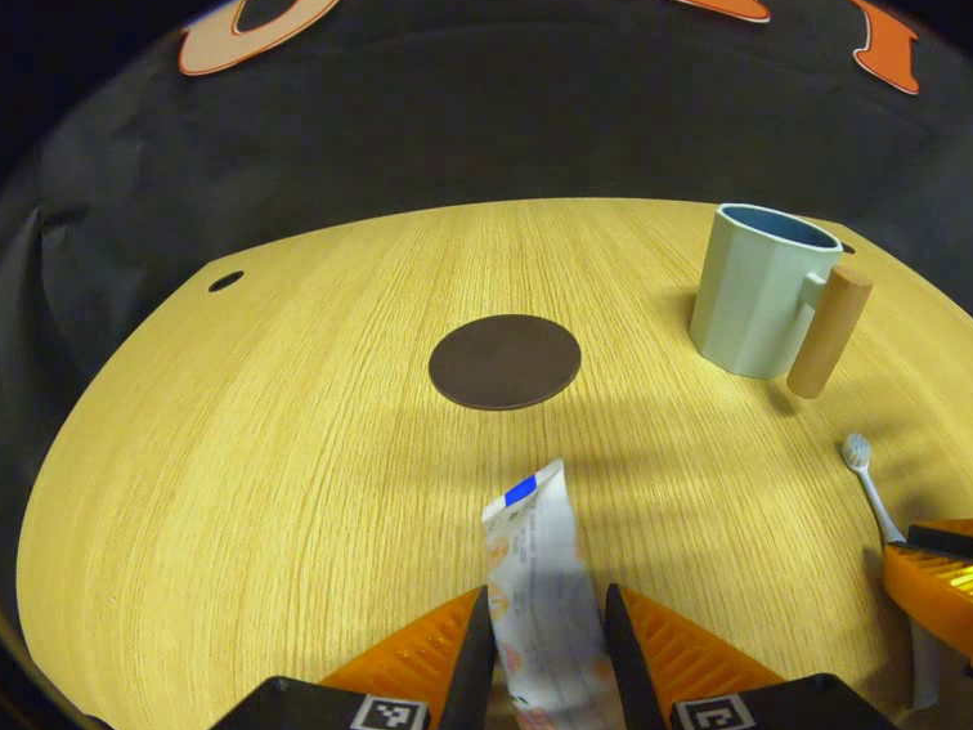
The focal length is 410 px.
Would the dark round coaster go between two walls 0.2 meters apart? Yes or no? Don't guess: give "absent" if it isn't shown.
Yes
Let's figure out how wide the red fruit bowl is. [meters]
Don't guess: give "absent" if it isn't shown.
absent
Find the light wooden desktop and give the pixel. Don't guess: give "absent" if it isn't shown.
column 240, row 489
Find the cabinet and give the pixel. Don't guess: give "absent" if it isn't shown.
absent
